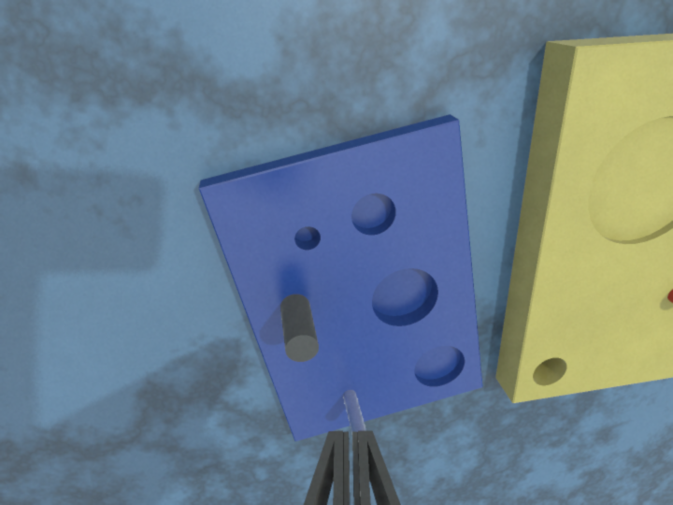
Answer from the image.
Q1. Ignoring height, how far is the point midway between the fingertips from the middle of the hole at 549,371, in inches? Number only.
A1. 4.5

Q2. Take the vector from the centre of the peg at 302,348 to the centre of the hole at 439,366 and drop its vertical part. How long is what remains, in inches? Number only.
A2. 2.7

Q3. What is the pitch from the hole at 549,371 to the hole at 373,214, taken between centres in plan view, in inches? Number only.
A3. 4.2

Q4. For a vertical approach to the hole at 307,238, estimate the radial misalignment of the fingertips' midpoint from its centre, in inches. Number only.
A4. 0.4

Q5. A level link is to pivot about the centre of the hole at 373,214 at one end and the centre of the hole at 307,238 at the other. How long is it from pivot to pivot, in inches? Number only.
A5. 0.9

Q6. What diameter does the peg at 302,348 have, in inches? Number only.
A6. 0.4

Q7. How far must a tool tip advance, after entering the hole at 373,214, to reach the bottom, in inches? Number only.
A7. 0.2

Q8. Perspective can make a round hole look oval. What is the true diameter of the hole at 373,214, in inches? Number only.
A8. 0.6

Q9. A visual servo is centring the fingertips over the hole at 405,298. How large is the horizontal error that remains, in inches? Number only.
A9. 1.6

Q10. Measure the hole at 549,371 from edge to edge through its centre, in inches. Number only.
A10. 0.6

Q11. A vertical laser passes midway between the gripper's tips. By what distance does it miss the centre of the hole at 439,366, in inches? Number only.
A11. 3.0

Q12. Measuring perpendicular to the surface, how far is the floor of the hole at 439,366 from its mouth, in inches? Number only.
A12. 0.2

